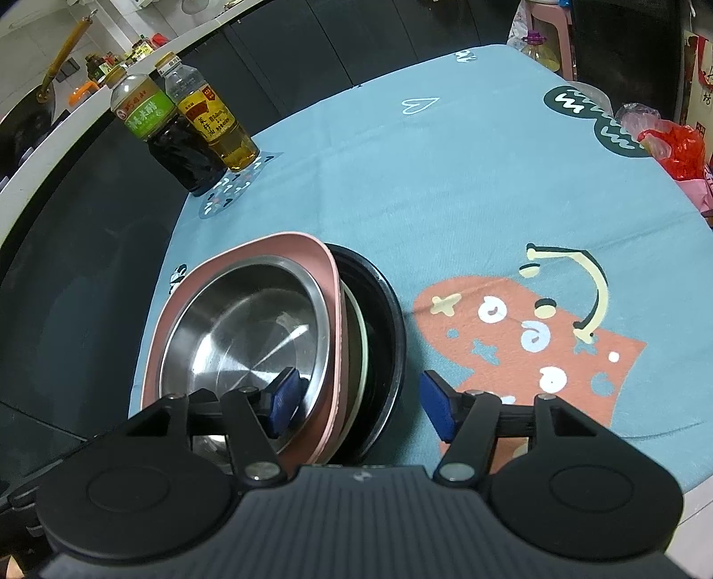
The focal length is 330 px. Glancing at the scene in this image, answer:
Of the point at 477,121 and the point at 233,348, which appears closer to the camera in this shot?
the point at 233,348

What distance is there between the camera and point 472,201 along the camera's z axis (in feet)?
0.773

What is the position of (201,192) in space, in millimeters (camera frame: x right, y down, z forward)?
(-239, -157, 446)

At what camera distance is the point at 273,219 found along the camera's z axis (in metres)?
0.328

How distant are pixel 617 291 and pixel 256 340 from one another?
0.217m

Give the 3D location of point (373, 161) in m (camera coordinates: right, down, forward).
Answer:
(0.014, -0.132, 0.309)

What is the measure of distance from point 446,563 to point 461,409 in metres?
0.060

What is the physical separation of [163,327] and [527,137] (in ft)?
1.051

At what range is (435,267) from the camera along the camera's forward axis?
0.220 meters

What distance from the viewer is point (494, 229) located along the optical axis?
0.708 ft

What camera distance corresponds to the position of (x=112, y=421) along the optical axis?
0.339 m

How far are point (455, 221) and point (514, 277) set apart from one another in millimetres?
65

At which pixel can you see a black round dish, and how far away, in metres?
(392, 320), 0.150 metres

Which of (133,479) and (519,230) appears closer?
(133,479)

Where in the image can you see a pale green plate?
(363,339)

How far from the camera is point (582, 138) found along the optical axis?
0.221 m

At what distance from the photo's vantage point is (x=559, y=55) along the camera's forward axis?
0.695 m

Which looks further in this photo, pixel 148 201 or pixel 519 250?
pixel 148 201

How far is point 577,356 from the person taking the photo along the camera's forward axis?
0.501ft
